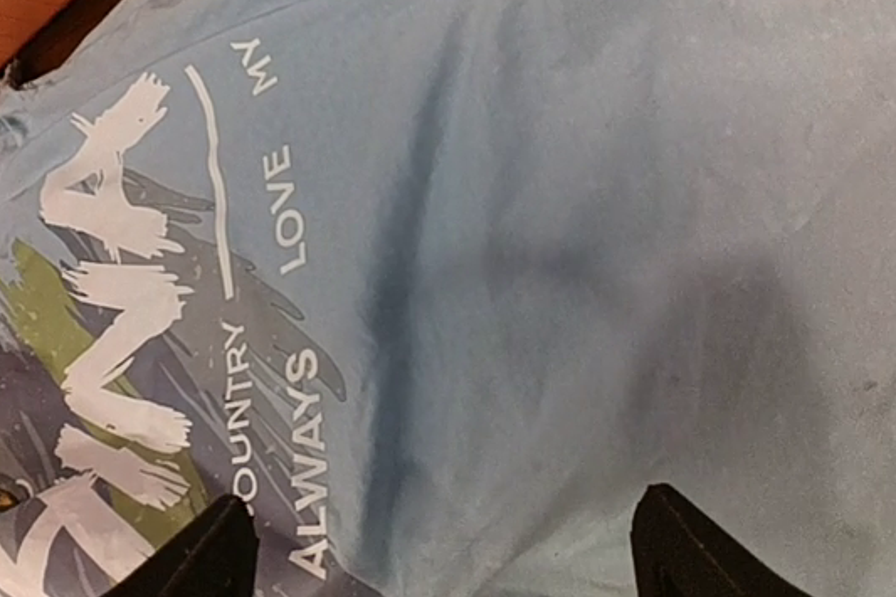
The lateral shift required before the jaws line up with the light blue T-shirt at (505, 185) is 1.7 centimeters to the right.
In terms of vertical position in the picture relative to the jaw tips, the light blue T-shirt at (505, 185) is further up.
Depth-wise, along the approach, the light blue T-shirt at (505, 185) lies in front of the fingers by 7.8 centimeters.
